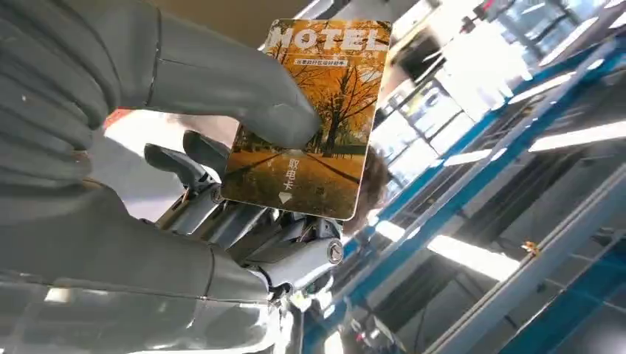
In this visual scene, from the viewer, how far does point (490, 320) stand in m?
2.209

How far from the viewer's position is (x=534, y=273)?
221.0 cm

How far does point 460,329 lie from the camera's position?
2229mm
